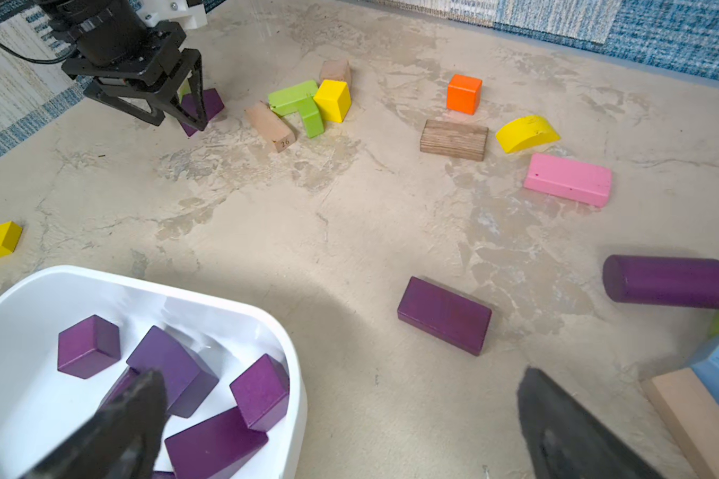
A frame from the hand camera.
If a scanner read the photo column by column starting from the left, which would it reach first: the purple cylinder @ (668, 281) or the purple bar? the purple bar
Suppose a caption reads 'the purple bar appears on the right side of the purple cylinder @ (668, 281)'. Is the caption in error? yes
